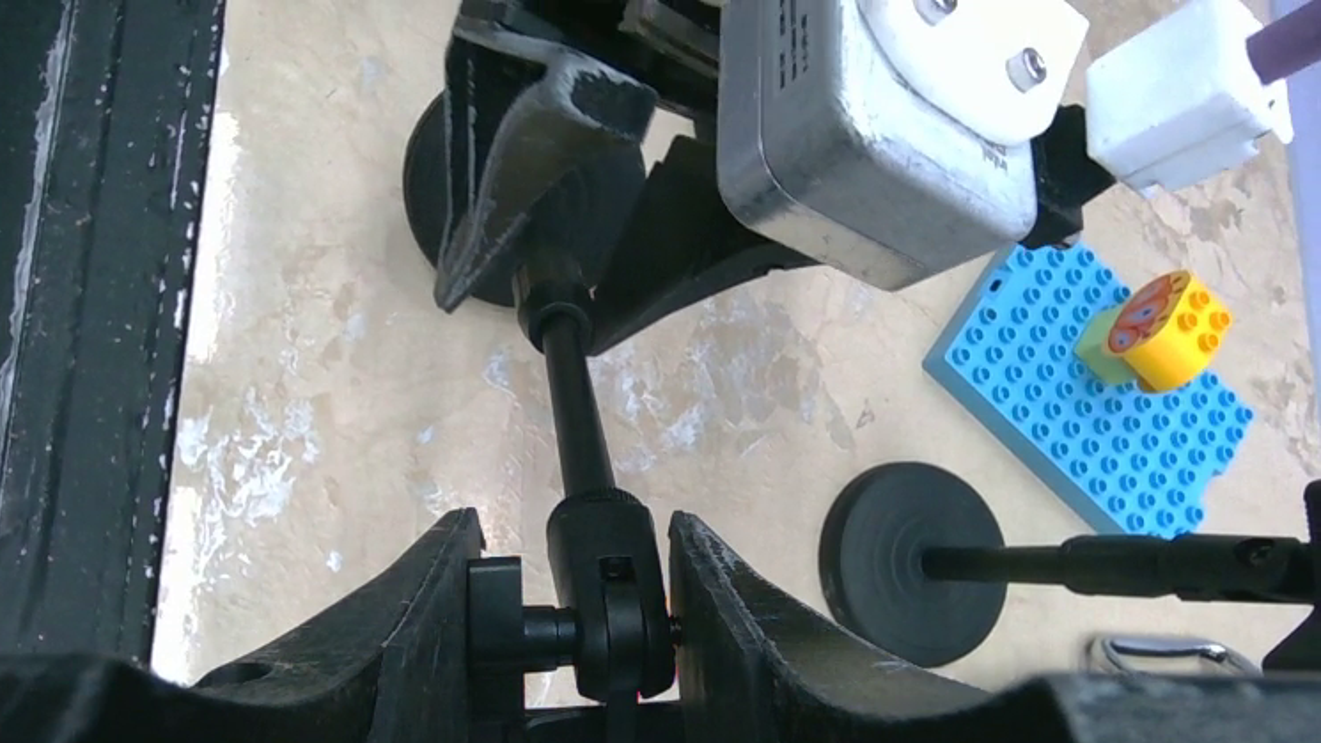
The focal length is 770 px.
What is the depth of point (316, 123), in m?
0.373
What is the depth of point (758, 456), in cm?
40.7
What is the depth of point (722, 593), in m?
0.100
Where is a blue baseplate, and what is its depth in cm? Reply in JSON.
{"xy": [1125, 447], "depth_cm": 44.6}
